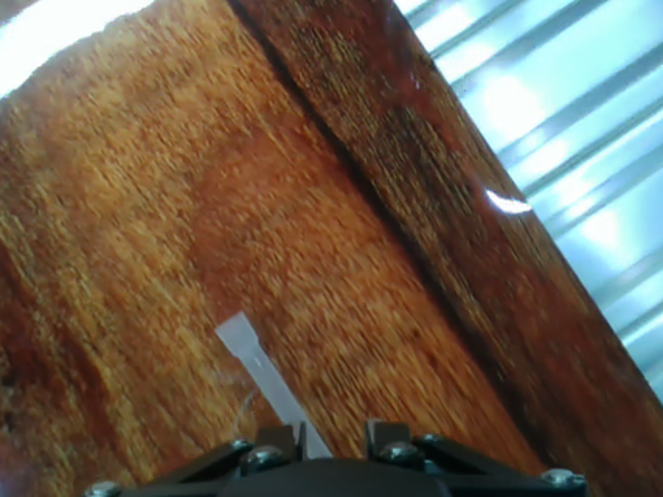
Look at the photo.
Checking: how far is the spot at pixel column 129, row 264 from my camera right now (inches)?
From where the picture was taken, the spot at pixel column 129, row 264 is about 13.1 inches away.
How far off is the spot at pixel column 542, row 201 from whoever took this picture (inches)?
The range from the camera to the spot at pixel column 542, row 201 is 13.1 inches.
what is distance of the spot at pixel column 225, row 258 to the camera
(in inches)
The spot at pixel column 225, row 258 sits 13.1 inches from the camera.
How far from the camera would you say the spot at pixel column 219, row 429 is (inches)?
The range from the camera to the spot at pixel column 219, row 429 is 13.0 inches.
